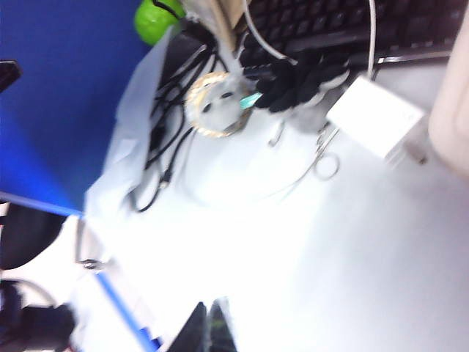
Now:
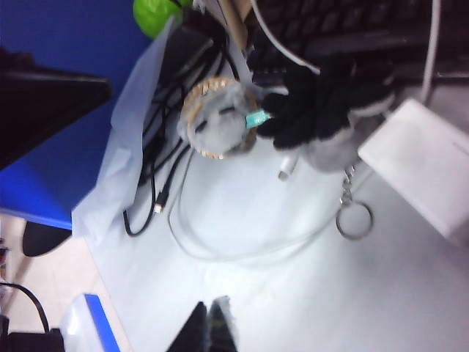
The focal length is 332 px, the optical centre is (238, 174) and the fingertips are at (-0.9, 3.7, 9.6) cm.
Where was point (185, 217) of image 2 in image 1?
[189, 186]
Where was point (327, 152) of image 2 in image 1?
[305, 115]
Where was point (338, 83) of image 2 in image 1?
[312, 68]
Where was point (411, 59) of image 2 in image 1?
[359, 50]
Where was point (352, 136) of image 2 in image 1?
[323, 104]
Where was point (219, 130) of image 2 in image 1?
[221, 111]
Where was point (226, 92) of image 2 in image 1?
[225, 81]
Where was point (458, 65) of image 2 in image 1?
[390, 53]
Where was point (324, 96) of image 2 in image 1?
[301, 78]
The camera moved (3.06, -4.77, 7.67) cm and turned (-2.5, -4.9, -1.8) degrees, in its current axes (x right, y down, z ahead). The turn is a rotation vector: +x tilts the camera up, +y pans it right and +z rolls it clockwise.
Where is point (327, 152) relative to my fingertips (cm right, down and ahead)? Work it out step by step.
Match in image 1: (305, 115)
Lens distortion: small
Without the rotation = (305, 115) rotated by (2.5, 4.9, 1.8) degrees = (338, 101)
Disparity in y = 101 − 152 = -51 px
Pixels from centre = 101 − 174 = -73 px
Depth = (focal length × move down − pixels from centre × move ahead) / disparity = (332 × (-4.77) − (-73) × 7.67) / (-51) = (-1583.64 − (-559.91)) / (-51) = -1023.73 / (-51) = 20.1 cm
Right of the camera = (x − centre x) × depth / focal length = (327 − 238) × 20.1 / 332 = 5.4 cm
Down from the camera = (y − centre y) × depth / focal length = (152 − 174) × 20.1 / 332 = -1.3 cm
Offset = (right, down, depth) − fingertips = (5.4, -1.3, 20.1) − (-0.9, 3.7, 9.6) = (6.3, -5.0, 10.5) cm
Would closing now pinch that exact spot? no
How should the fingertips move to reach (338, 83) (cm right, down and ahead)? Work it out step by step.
Match in image 1: (312, 68)
Lens distortion: small
Without the rotation = (312, 68) rotated by (2.5, 4.9, 1.8) degrees = (348, 52)
Disparity in y = 52 − 83 = -31 px
Pixels from centre = 52 − 174 = -122 px
Depth = (focal length × move down − pixels from centre × move ahead) / disparity = (332 × (-4.77) − (-122) × 7.67) / (-31) = (-1583.64 − (-935.74)) / (-31) = -647.9 / (-31) = 20.9 cm
Right of the camera = (x − centre x) × depth / focal length = (338 − 238) × 20.9 / 332 = 6.3 cm
Down from the camera = (y − centre y) × depth / focal length = (83 − 174) × 20.9 / 332 = -5.7 cm
Offset = (right, down, depth) − fingertips = (6.3, -5.7, 20.9) − (-0.9, 3.7, 9.6) = (7.2, -9.4, 11.3) cm
Would closing now pinch that exact spot? no
